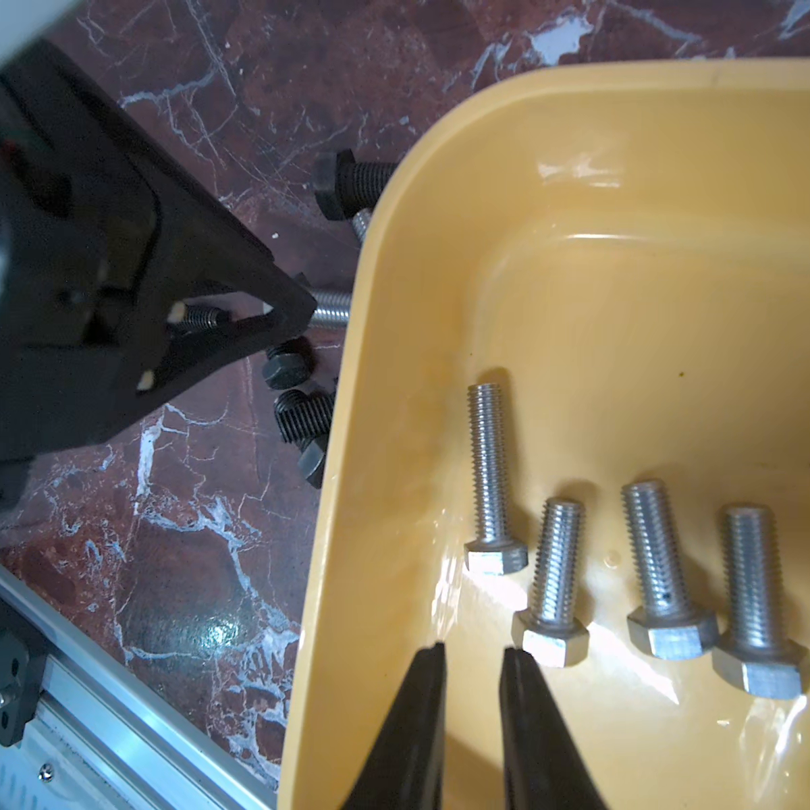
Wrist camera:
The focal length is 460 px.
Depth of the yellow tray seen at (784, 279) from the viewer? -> ~14.5 centimetres
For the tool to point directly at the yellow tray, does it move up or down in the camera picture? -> up
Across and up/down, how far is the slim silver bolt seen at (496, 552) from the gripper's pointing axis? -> right 0.8 centimetres, then down 2.5 centimetres
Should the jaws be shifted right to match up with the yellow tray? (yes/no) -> yes
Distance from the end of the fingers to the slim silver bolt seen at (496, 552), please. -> ~6.4 centimetres
